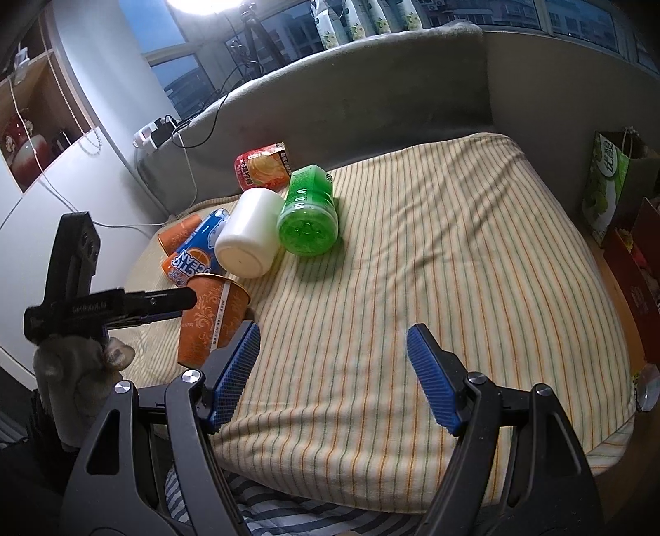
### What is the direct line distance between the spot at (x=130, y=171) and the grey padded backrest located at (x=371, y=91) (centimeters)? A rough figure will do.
68

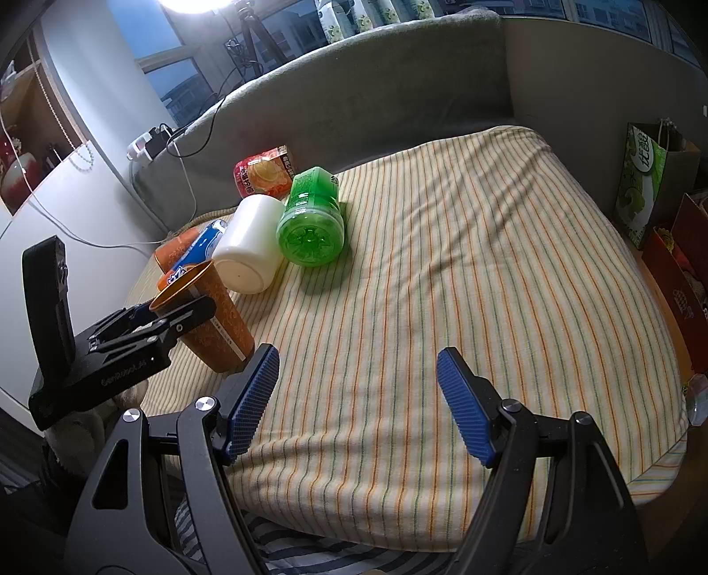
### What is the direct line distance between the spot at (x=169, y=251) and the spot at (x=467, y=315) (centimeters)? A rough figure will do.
41

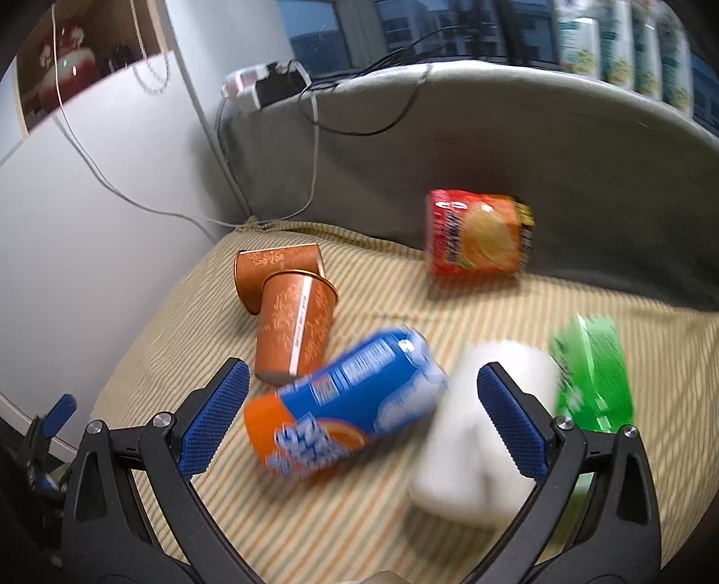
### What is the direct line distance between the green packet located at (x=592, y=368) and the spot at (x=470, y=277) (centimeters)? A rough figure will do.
16

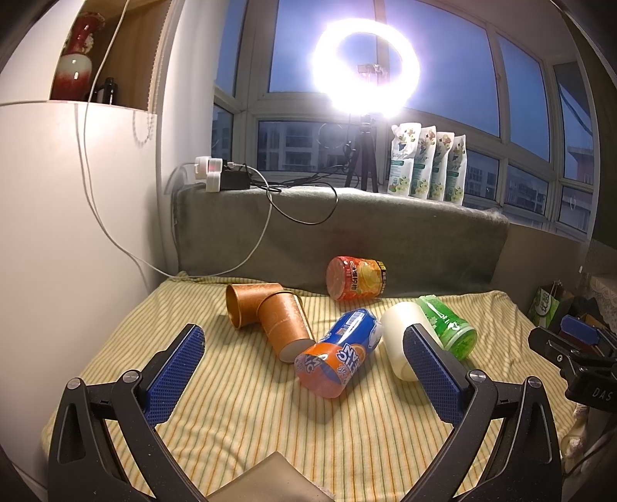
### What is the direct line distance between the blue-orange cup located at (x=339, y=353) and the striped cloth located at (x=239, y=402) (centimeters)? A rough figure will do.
13

